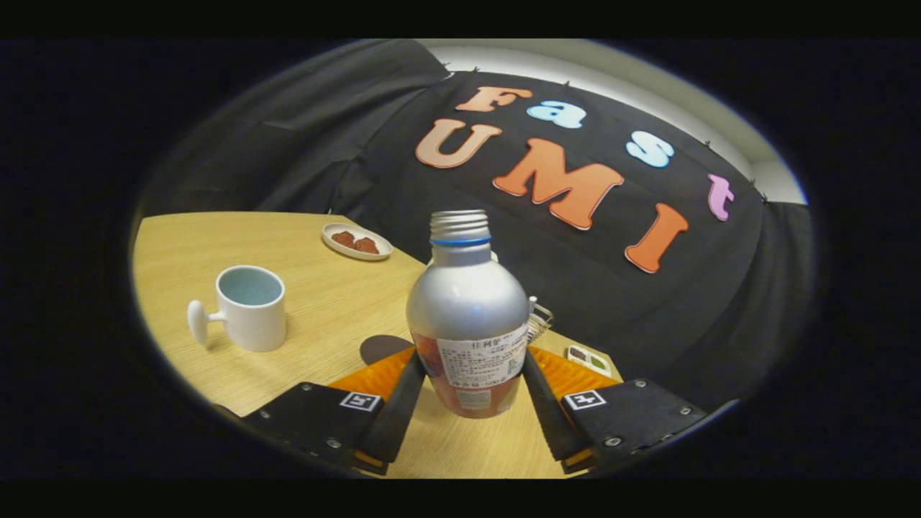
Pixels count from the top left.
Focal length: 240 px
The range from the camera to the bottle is 3.8 inches.
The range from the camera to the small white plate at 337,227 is 22.9 inches.
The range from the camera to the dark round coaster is 12.4 inches.
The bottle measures 2.3 inches across.
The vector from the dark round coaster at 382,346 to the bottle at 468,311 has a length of 10.8 inches.
